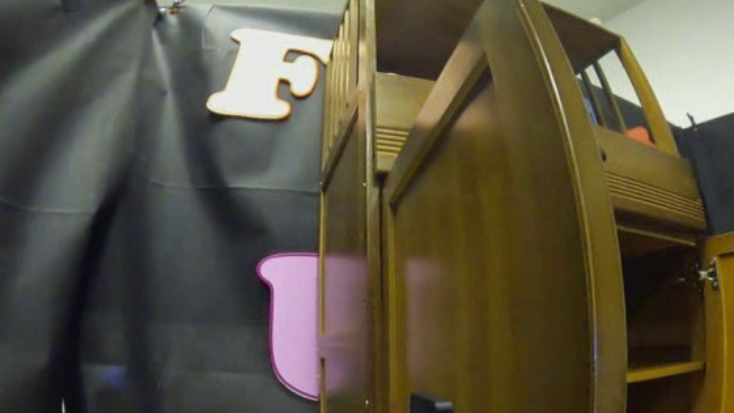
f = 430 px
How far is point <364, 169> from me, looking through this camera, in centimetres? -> Its depth is about 34.0 cm.
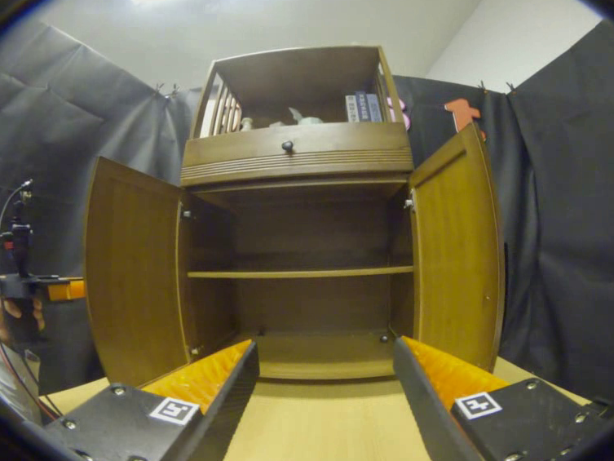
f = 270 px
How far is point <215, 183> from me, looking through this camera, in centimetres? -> Its depth is about 60.2 cm.
